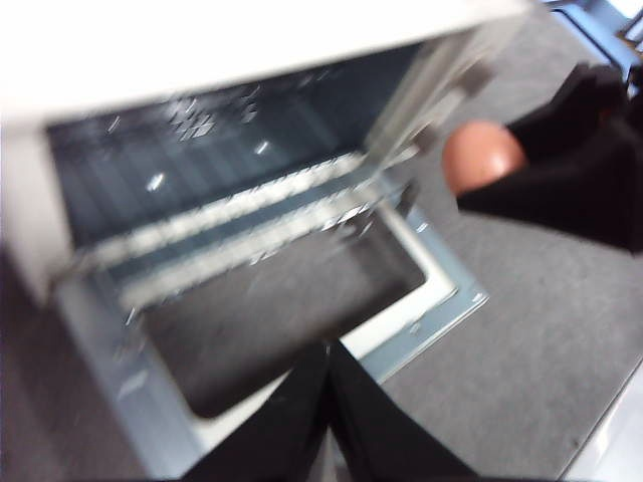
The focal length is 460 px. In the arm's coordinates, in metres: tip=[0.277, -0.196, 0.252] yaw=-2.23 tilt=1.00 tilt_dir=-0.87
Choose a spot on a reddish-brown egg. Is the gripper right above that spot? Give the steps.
Reddish-brown egg: pixel (480, 153)
Going straight down, the gripper lands at: (224, 477)
Offset right in the picture ≈ 0.086 m
Offset up in the picture ≈ 0.122 m
Picture right, in the arm's axes = (cos(yaw), sin(yaw)) = (cos(-2.23), sin(-2.23)) = (-0.612, -0.790)
Picture up, in the arm's axes = (-sin(yaw), cos(yaw)) = (0.790, -0.612)
Move = offset right * picture right + offset up * picture up = 0.086 * (-0.612, -0.790) + 0.122 * (0.790, -0.612) = (0.044, -0.143) m
New position = tip + move = (0.277, -0.196) + (0.044, -0.143) = (0.321, -0.339) m
Length of the move = sqrt(0.044^2 + (-0.143)^2) = 0.150 m
Lined up (within 0.02 m)? 0.150 >= 0.02, so no
